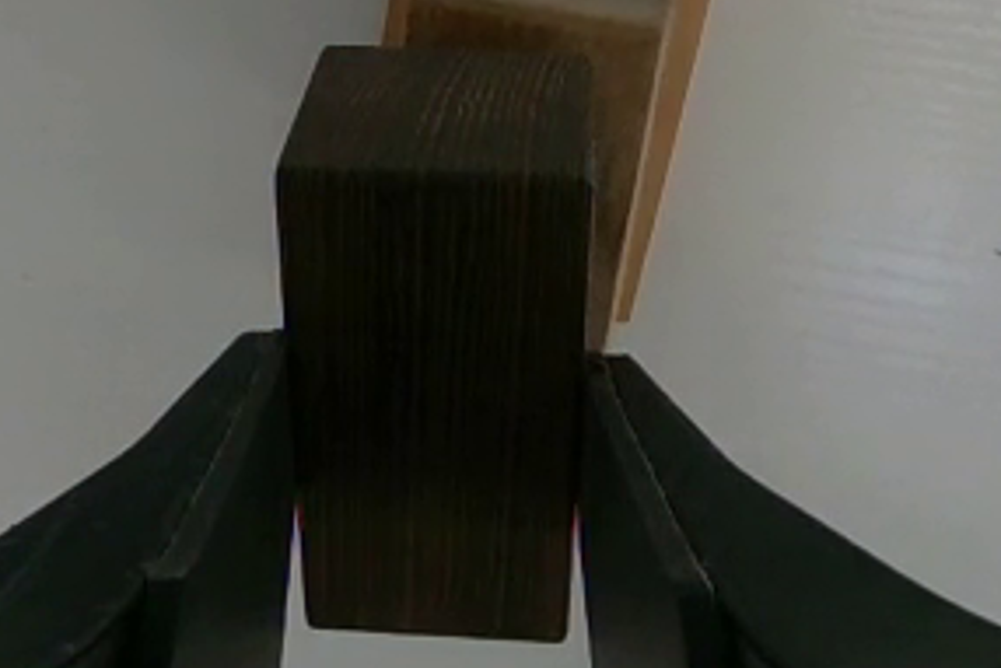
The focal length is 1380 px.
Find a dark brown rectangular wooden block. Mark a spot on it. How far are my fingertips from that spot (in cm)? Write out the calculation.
Where the fingertips would meet: pixel (430, 372), depth ≈ 14.9 cm
Dark brown rectangular wooden block: pixel (435, 190), depth ≈ 12.4 cm
Ahead = object depth - fingertip depth = 12.4 - 14.9 = -2.5 cm
Right of the fingertips ≈ 0.1 cm
Down from the fingertips ≈ -2.0 cm
Distance = sqrt(ahead^2 + right^2 + down^2) = sqrt((-2.5)^2 + 0.1^2 + (-2.0)^2) = 3.2 cm
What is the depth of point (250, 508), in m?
0.110
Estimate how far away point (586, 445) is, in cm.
13.2
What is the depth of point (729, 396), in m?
0.255
